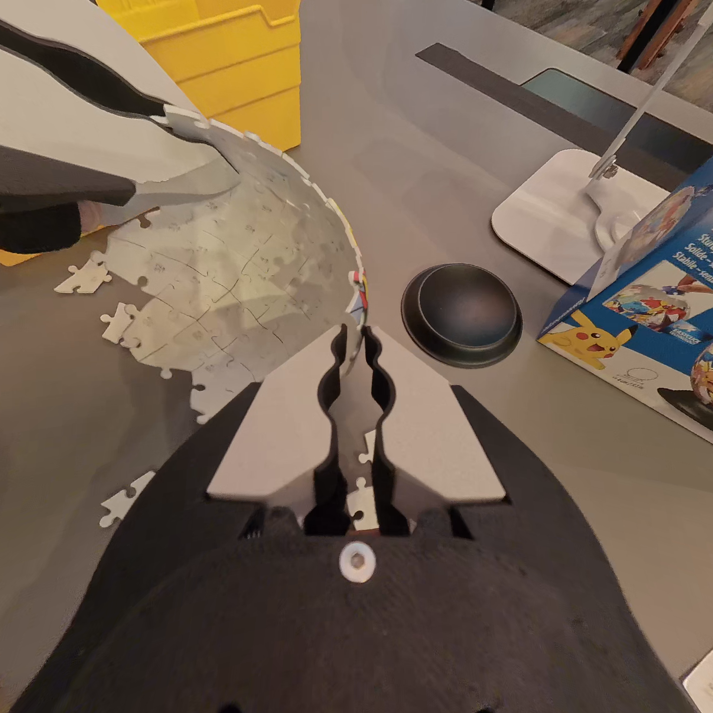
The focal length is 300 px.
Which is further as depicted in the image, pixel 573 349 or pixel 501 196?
pixel 501 196

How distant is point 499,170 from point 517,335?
19.1 centimetres

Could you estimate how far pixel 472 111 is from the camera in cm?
33.6

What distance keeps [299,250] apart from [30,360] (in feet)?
0.654

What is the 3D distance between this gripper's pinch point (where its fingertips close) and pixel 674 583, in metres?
0.222

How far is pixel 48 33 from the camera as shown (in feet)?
0.286

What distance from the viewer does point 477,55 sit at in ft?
1.270

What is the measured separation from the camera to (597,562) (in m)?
0.054

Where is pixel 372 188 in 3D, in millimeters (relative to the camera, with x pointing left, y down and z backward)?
(-15, -158, -281)

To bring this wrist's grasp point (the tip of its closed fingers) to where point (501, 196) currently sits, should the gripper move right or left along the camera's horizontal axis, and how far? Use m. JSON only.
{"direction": "right", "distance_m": 0.136}

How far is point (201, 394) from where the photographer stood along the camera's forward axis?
0.180 metres

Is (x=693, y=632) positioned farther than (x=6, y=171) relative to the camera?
Yes

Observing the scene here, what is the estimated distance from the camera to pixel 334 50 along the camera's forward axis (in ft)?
1.245

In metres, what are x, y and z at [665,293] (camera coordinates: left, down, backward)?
(-0.151, -0.031, -0.146)

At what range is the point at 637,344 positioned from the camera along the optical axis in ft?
0.572

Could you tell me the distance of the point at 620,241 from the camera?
0.581ft

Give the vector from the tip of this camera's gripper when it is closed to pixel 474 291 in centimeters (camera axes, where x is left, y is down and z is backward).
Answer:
(-8.7, -3.3, -6.9)

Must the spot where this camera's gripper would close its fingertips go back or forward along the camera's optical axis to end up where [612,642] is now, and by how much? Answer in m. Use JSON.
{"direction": "back", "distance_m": 0.108}

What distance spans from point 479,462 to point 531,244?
9.84 inches

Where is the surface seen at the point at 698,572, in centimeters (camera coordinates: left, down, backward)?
(-18.9, 12.0, -16.6)

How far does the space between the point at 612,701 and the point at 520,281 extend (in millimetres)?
253

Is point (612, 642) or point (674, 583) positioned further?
point (674, 583)

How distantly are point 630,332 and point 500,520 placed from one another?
177mm

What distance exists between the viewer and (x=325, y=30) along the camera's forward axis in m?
0.400

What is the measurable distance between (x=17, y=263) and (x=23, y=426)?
13.5 cm

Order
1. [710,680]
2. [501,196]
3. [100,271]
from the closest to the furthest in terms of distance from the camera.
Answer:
[710,680]
[100,271]
[501,196]

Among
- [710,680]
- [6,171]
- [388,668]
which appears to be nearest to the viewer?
[388,668]
